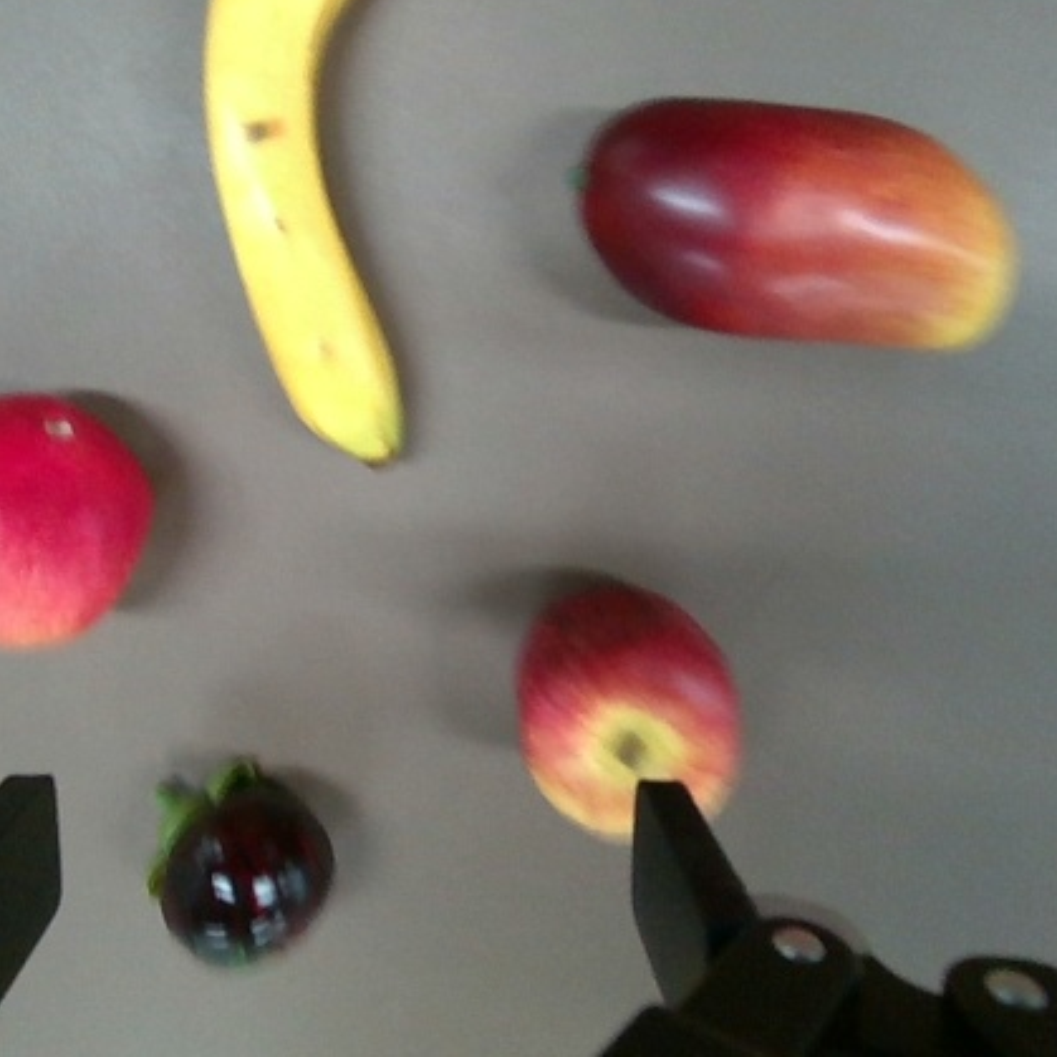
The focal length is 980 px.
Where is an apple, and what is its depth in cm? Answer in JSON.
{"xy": [629, 707], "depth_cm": 28.0}
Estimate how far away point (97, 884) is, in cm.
38.7
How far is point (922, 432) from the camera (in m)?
0.32
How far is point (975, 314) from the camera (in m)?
0.27
